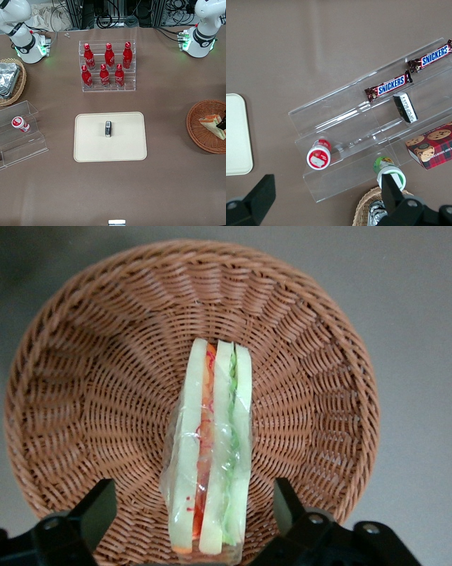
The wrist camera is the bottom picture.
Query: Who is nearer to the camera, pixel 15,524 or the sandwich near 210,452? Tell me briefly.
Result: The sandwich near 210,452, it seems.
Query: Camera-to-pixel 374,501 range? Use meters. Tell me briefly.
Result: Approximately 0.301 m.
Query: Estimate the distance that separates the sandwich near 210,452 and the basket near 144,407. Use meters. Tell me briefly.
Result: Roughly 0.102 m.
Query: how far between pixel 282,365 and pixel 281,440
Use meters. Tell me briefly.
Result: Somewhere around 0.071 m.
